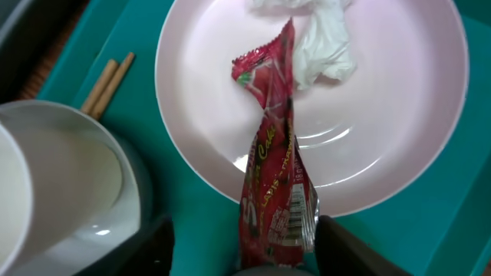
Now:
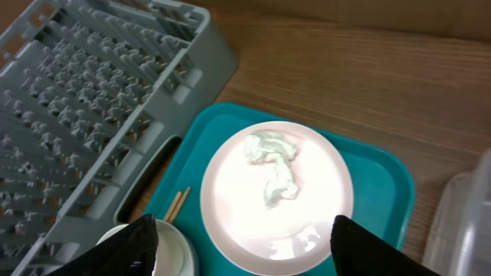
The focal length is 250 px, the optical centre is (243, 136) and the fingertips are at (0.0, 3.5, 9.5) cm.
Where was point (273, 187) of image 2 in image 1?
[310, 55]
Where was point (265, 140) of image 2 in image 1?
out of view
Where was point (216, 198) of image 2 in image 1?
[186, 77]
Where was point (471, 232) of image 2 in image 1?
out of view
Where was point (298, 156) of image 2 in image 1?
[352, 7]
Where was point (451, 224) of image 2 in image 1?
out of view
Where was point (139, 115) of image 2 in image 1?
out of view
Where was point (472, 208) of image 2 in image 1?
out of view
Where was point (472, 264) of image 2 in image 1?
out of view
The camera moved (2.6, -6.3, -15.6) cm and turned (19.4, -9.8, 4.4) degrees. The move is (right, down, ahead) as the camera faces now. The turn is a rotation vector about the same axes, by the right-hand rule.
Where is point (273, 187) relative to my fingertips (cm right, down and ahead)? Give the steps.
In image 1: (310, 55)
Lens distortion: small
Without the rotation = (310, 55) rotated by (-19.4, 9.8, -4.4) degrees = (350, 134)
Disparity in x = 350 - 273 = 77 px
Pixels from centre = 350 - 243 = 107 px
Depth = (focal length * move right - pixels from centre * move ahead) / disparity = (250 * 2.6 - 107 * (-15.6)) / 77 = (650 - (-1669.2)) / 77 = 2319.2 / 77 = 30.1 cm
Right of the camera = (x - centre x) * depth / focal length = (273 - 243) * 30.1 / 250 = 3.6 cm
Down from the camera = (y - centre y) * depth / focal length = (187 - 136) * 30.1 / 250 = 6.1 cm
From the fingertips = (right, down, depth) - fingertips = (3.6, 6.1, 30.1) - (0.0, 3.5, 9.5) = (3.6, 2.6, 20.6) cm
Between the fingers? no
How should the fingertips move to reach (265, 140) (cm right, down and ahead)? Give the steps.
In image 1: out of view, so can't triangulate
Depth by eye: about 33.5 cm
Right of the camera = (x - centre x) * depth / focal length = (265 - 243) * 33.5 / 250 = 2.9 cm
Down from the camera = (y - centre y) * depth / focal length = (140 - 136) * 33.5 / 250 = 0.5 cm
From the fingertips = (right, down, depth) - fingertips = (2.9, 0.5, 33.5) - (0.0, 3.5, 9.5) = (2.9, -3.0, 24.0) cm
Between the fingers? no
